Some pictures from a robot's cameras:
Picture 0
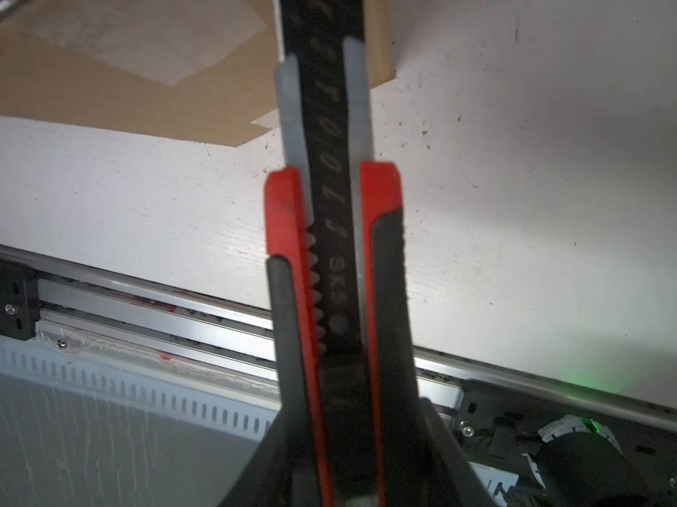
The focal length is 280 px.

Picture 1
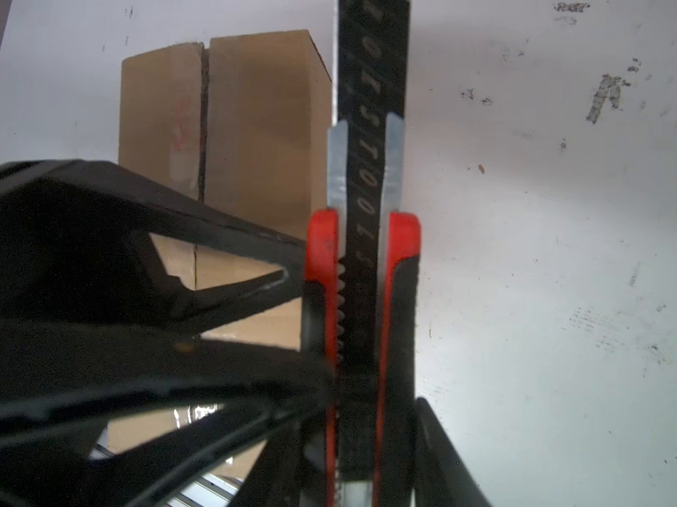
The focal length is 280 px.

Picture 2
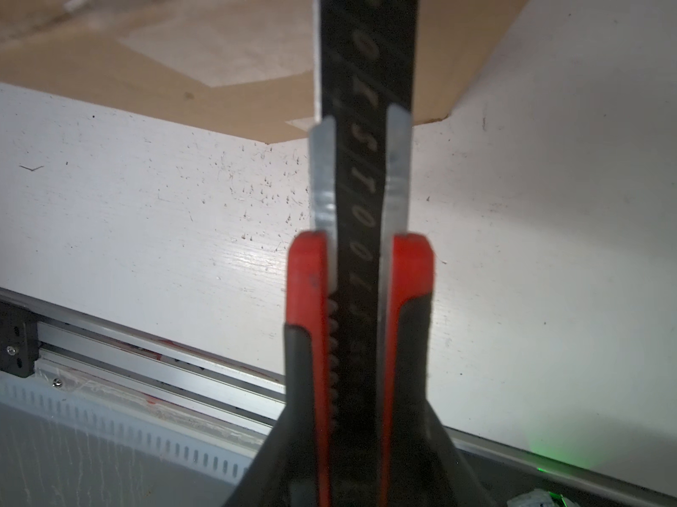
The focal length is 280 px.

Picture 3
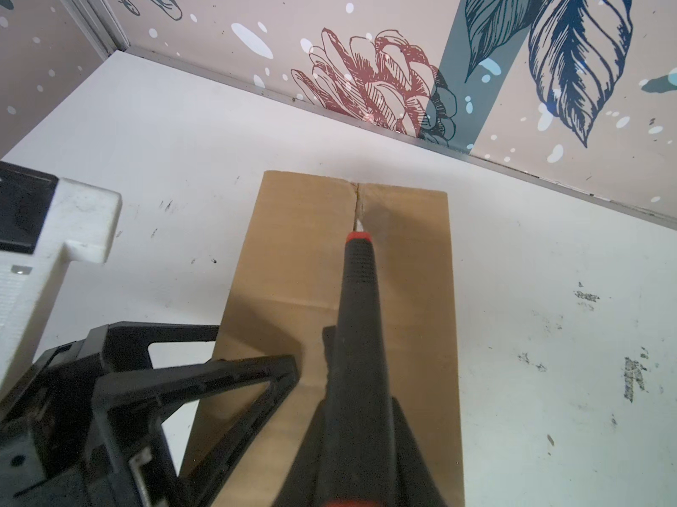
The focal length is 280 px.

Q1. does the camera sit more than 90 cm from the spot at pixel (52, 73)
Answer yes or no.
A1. No.

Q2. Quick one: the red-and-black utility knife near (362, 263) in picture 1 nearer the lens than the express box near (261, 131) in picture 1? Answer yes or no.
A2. Yes.

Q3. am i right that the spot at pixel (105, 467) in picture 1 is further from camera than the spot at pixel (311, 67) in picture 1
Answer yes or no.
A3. No.

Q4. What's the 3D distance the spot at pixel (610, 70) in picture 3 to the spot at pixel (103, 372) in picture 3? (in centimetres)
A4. 50.9

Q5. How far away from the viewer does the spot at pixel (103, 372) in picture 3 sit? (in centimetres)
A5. 13.6

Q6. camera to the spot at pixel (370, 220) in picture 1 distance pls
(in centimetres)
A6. 7.2

